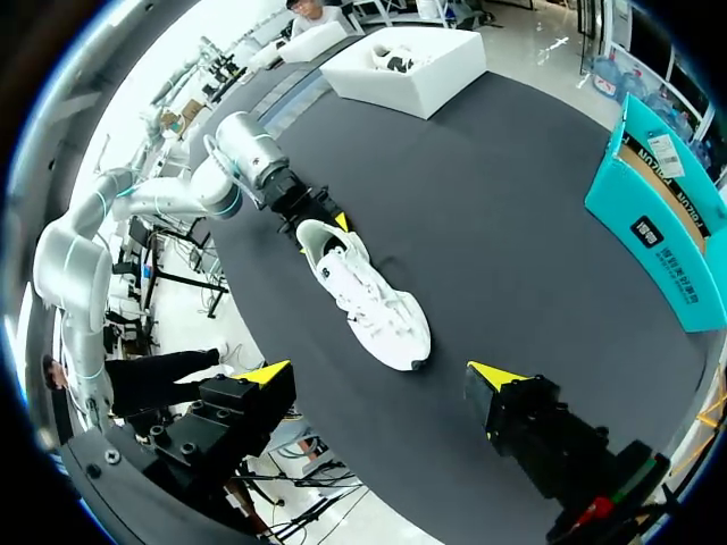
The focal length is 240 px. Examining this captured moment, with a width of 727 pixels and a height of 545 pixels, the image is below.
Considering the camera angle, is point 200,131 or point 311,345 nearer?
point 311,345

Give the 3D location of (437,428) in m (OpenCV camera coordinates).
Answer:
(0.095, 0.247, 0.332)

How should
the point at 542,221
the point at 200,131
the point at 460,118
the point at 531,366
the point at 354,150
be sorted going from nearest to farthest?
1. the point at 531,366
2. the point at 542,221
3. the point at 460,118
4. the point at 354,150
5. the point at 200,131

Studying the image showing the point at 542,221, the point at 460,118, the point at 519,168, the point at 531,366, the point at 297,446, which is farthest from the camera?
the point at 297,446

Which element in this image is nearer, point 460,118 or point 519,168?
point 519,168

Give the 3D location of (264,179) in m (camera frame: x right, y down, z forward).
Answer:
(-0.226, -0.193, 0.394)

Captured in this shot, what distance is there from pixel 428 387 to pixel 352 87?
76.1cm

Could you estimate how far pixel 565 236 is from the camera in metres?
0.315

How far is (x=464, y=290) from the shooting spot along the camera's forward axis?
0.368 meters

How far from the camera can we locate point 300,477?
3.726ft

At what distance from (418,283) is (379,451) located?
12.54 inches

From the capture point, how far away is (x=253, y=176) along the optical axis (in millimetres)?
386

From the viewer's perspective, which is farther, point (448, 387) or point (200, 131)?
point (200, 131)

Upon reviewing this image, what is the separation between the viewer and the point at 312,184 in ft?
1.803

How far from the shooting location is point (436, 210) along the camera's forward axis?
414mm

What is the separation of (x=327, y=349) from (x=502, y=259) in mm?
353

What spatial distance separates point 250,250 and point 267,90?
1132 mm

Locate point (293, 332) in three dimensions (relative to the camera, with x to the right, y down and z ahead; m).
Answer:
(-0.185, 0.112, 0.476)

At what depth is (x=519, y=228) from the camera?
1.148 feet

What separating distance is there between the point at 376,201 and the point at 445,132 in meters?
0.229

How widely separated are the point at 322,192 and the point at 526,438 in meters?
0.469

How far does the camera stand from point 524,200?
35.5 cm

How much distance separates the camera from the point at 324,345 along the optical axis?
0.441 metres
